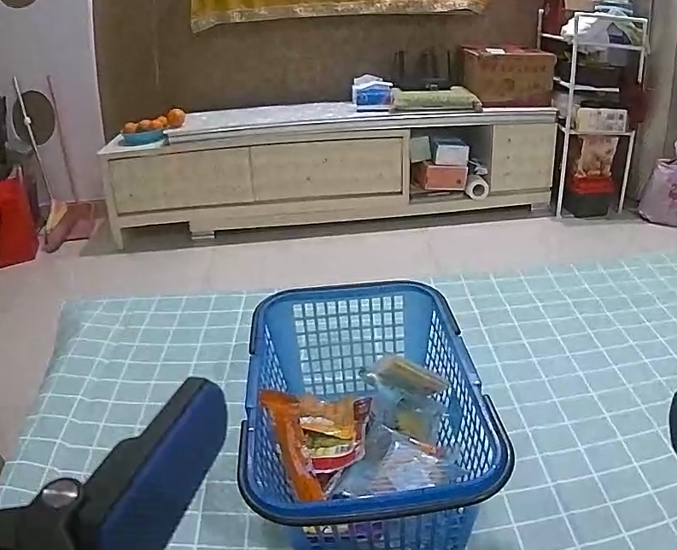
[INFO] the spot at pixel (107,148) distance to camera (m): 1.749
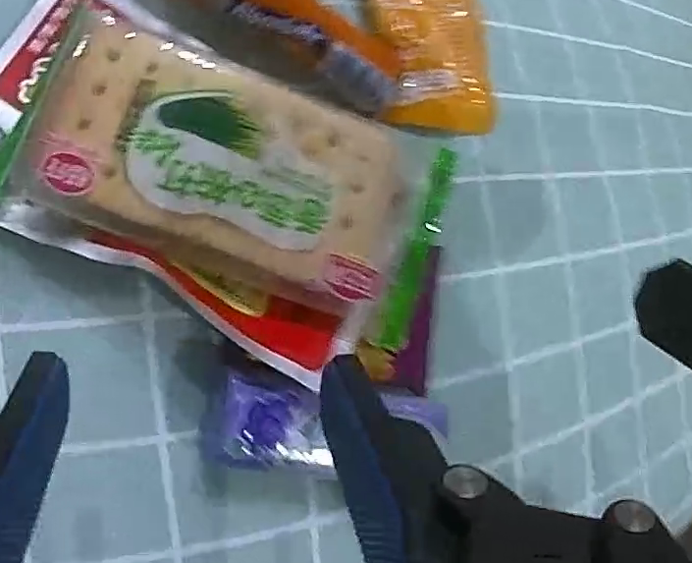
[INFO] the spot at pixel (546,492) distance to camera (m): 0.231
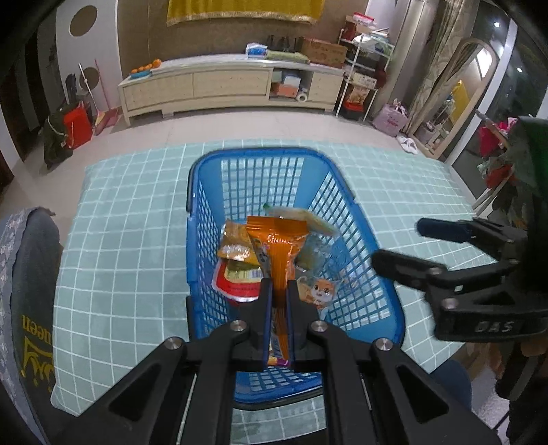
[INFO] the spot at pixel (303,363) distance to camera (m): 0.062
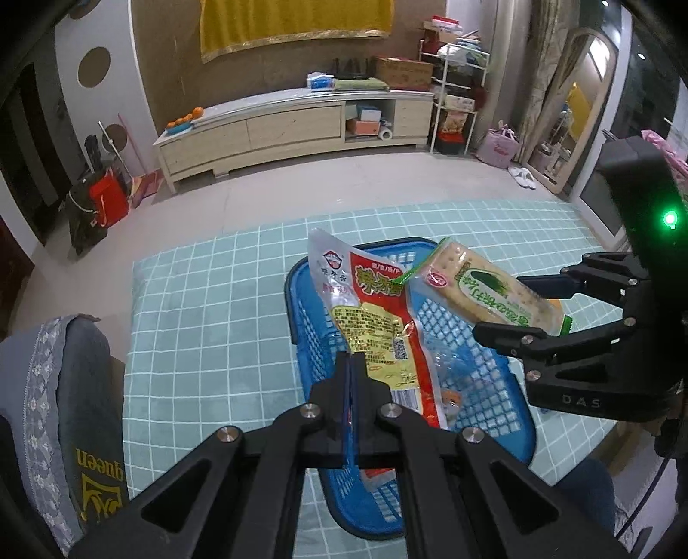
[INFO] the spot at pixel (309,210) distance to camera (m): 1.172
